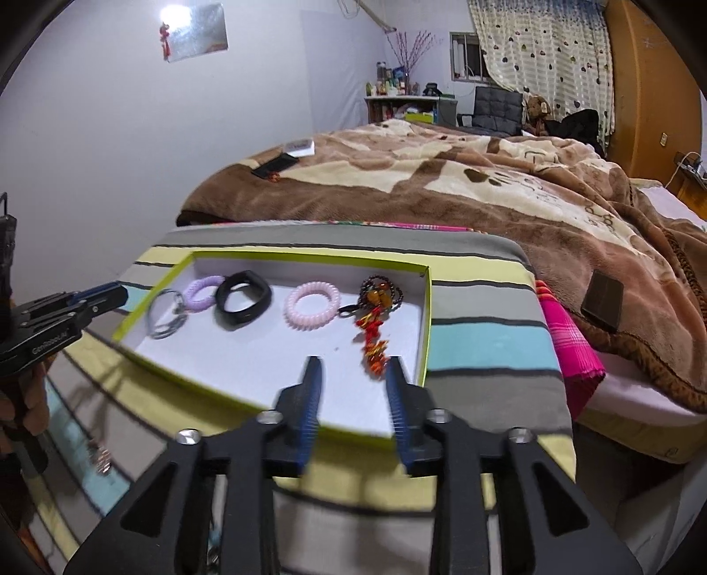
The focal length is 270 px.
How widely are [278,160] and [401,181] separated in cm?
45.0

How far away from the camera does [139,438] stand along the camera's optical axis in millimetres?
148

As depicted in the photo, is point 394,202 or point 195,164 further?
point 195,164

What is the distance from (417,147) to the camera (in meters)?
0.868

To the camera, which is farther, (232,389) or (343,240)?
(343,240)

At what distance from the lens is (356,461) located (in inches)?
5.58

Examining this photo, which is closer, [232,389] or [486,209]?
[232,389]

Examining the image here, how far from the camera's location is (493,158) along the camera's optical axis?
2.620ft

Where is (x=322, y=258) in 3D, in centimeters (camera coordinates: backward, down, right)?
(-25.4, -3.6, -2.8)

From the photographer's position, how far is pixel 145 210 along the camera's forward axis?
1.112 m

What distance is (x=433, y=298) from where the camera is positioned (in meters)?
0.243

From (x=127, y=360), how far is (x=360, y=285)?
262 millimetres

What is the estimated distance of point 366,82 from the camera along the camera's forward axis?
1.940 m

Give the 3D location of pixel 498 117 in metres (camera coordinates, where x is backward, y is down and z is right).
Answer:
(-1.645, -1.481, 1.215)

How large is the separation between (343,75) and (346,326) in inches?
94.38

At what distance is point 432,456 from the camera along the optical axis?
0.064 m

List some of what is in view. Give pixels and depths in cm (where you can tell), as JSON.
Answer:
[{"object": "black wristband", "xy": [243, 301]}, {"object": "red tassel", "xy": [376, 310], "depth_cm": 21.2}, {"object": "green-edged white tray", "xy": [424, 319]}, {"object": "grey ring bracelet", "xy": [165, 315]}, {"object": "pink coil band", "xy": [313, 305]}, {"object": "purple coil band", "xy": [204, 290]}]

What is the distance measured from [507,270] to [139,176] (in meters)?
1.606
